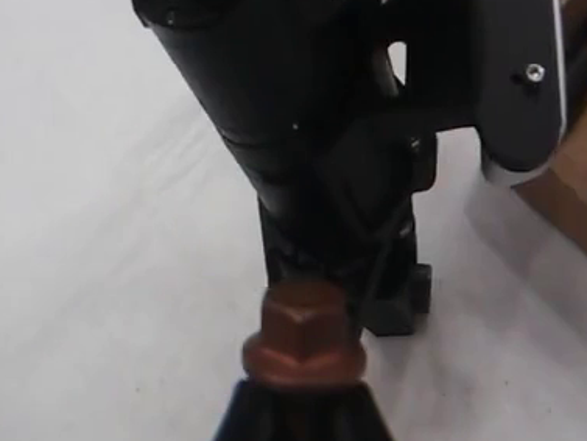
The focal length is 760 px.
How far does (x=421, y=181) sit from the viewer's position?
237mm

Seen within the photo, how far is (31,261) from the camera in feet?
1.22

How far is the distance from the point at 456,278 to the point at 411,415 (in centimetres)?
6.1

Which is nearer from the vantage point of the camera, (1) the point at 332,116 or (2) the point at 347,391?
(2) the point at 347,391

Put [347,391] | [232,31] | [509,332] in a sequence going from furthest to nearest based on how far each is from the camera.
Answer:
[509,332]
[232,31]
[347,391]

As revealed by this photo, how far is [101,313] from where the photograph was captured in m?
0.35

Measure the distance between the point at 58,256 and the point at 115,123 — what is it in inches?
2.99

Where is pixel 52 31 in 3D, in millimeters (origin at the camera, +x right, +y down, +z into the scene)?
(-137, -107, 433)

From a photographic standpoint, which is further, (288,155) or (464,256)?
(464,256)

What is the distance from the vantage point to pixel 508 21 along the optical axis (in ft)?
0.65

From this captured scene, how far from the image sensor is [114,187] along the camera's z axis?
1.247 ft

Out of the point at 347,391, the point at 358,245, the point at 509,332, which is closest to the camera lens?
the point at 347,391

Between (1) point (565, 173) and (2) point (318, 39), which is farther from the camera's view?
(1) point (565, 173)

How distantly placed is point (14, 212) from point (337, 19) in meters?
0.26

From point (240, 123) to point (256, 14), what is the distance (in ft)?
0.11

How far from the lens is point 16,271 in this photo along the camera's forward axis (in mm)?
371

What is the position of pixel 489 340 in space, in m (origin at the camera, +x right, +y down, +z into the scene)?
(0.080, 0.049, 0.309)

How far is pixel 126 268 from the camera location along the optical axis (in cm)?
35.9

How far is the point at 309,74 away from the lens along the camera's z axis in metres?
0.18

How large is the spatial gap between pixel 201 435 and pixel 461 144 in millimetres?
173

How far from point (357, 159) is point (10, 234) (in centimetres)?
23.9

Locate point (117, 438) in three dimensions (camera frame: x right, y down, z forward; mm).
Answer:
(-74, 92, 325)

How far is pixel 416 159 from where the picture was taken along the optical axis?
232mm
